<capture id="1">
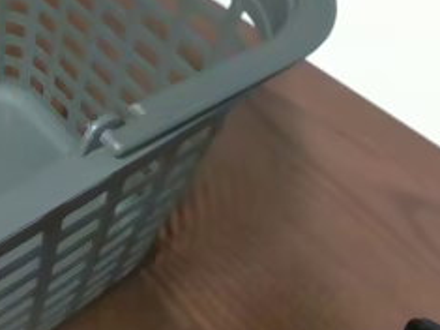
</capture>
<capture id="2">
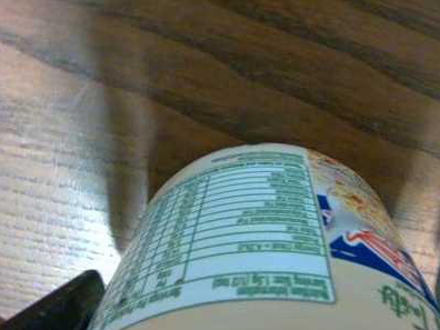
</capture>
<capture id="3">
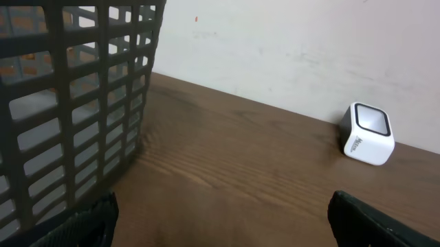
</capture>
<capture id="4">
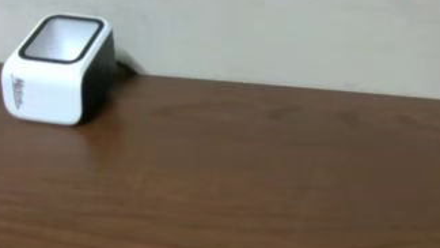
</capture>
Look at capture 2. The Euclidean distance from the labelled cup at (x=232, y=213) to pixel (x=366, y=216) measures 1.1 in.
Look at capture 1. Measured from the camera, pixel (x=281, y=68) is 10.1 in away.
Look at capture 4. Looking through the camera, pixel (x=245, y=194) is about 15.8 in away.
